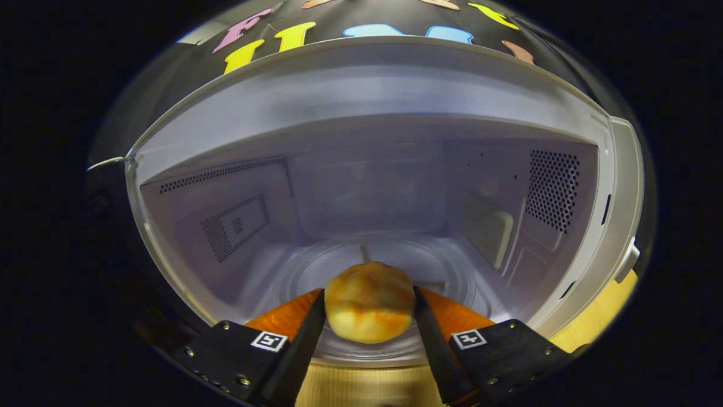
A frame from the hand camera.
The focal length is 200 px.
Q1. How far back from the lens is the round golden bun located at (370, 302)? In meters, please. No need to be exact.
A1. 0.11 m

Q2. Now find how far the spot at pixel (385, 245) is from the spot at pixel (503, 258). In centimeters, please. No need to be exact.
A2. 17 cm

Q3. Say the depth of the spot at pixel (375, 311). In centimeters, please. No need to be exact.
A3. 10 cm

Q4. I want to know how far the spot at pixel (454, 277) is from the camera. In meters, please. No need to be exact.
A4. 0.19 m

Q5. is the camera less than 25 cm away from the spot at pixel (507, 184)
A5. yes

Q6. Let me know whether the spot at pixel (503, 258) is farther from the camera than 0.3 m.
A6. no

